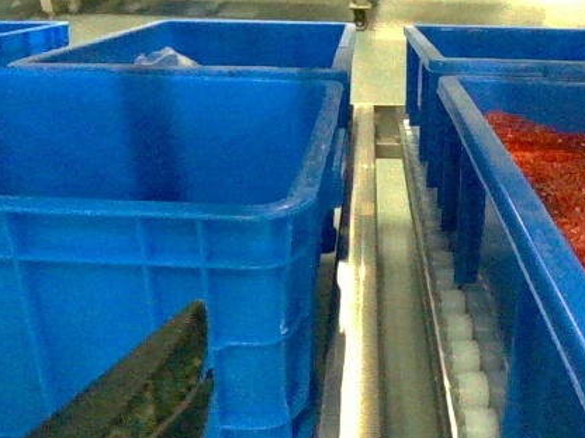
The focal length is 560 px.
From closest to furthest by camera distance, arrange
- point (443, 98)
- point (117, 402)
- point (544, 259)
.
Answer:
point (117, 402), point (544, 259), point (443, 98)

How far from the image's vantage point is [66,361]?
0.32m

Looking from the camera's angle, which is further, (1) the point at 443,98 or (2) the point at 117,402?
(1) the point at 443,98

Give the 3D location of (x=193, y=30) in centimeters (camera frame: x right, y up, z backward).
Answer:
(-17.4, 33.7, -101.7)

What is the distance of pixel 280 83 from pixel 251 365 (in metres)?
0.33

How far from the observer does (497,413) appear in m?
0.37

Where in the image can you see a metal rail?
(362,334)

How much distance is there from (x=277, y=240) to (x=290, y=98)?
31.9 cm

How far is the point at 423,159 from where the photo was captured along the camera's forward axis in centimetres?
74.1

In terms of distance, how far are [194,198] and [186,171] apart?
3.1cm

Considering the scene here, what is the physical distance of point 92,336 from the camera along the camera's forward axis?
308mm

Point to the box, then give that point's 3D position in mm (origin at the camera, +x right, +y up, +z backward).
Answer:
[116, 277], at (-84, -28, -289)

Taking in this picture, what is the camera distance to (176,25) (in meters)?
1.02

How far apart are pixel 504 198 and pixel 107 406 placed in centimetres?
23.8

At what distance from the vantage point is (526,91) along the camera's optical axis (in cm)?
54.3

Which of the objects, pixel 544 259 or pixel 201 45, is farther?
pixel 201 45

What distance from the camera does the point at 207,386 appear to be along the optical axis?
9.7 centimetres

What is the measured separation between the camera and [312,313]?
13.43 inches

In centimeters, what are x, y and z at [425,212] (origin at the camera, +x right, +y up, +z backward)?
(15.1, 0.7, -63.0)
